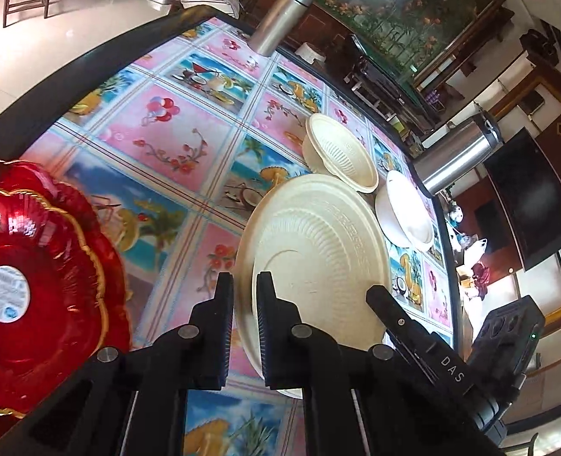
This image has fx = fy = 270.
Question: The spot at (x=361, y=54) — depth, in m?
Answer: The range from the camera to the spot at (x=361, y=54) is 1.601 m.

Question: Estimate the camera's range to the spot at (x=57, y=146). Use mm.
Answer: The range from the camera to the spot at (x=57, y=146) is 178 mm.

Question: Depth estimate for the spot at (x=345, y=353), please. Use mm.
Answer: The distance from the camera to the spot at (x=345, y=353) is 79 mm.

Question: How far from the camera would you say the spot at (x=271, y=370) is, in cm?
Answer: The spot at (x=271, y=370) has a depth from the camera of 7.0 cm.

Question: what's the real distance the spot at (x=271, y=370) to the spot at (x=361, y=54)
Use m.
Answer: The direct distance between the spot at (x=271, y=370) and the spot at (x=361, y=54) works out to 2.111 m.

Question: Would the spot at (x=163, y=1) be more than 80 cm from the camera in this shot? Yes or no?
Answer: yes

